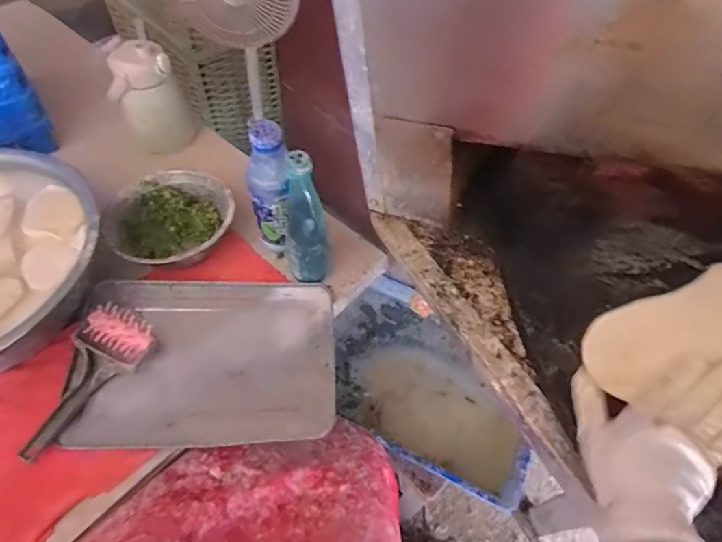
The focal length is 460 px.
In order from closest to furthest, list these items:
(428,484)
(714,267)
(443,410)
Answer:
(714,267)
(428,484)
(443,410)

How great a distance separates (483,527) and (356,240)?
906 millimetres

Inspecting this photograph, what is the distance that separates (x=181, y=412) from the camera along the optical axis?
56.7 cm

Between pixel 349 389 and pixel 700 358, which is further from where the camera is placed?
pixel 349 389

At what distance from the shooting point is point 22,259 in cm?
62.2

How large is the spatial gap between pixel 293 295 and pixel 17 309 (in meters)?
0.336

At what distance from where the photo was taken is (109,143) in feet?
2.862

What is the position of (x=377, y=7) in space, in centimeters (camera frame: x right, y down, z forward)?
(1.4, -23.3, 40.8)

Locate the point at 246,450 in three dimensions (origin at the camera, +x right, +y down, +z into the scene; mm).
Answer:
(-146, 229, 585)

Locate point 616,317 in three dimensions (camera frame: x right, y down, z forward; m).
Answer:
(0.262, 0.048, 0.477)

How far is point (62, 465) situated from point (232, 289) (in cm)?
29.2

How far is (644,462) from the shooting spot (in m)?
0.371

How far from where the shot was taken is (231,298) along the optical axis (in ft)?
2.203

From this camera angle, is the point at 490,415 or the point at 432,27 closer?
the point at 432,27

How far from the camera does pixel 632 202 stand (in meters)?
0.541

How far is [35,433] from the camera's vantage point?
21.30 inches

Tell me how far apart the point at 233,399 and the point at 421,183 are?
0.363 metres

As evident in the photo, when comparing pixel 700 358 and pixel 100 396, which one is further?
pixel 100 396

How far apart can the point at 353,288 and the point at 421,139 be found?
0.263 m

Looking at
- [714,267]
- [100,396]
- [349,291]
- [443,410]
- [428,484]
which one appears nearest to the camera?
[714,267]

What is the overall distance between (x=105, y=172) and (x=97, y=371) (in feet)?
1.556

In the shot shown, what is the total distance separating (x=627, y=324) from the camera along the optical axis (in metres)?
0.470

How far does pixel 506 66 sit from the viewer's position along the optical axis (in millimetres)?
483
